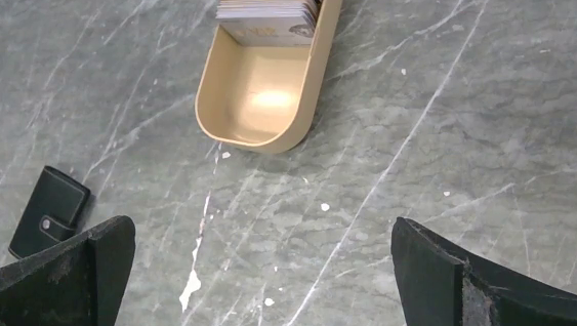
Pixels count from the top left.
Quick one: depth of the surface at column 458, row 306?
[A] 0.190 m
[B] 0.794 m
[C] 0.093 m
[D] 0.388 m
Answer: [C]
For this image, determine the depth of the surface at column 99, row 23.
[A] 0.538 m
[B] 0.273 m
Answer: [A]
I want the one farther from the camera, the surface at column 88, row 117 or the surface at column 232, row 50.
[A] the surface at column 88, row 117
[B] the surface at column 232, row 50
Answer: [A]
For this image, determine the depth of the surface at column 359, row 57.
[A] 0.255 m
[B] 0.396 m
[C] 0.958 m
[D] 0.616 m
Answer: [B]
What is the true 3D distance from the surface at column 280, row 172 to the surface at column 458, row 306?
[A] 2.230 m
[B] 0.313 m
[C] 0.602 m
[D] 1.159 m
Answer: [B]
